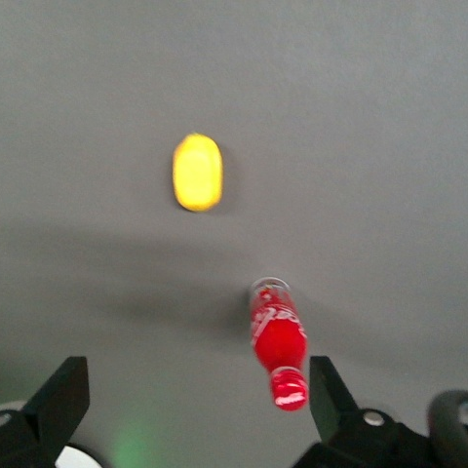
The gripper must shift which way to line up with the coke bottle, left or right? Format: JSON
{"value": "right"}
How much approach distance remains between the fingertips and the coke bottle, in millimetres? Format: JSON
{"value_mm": 169}
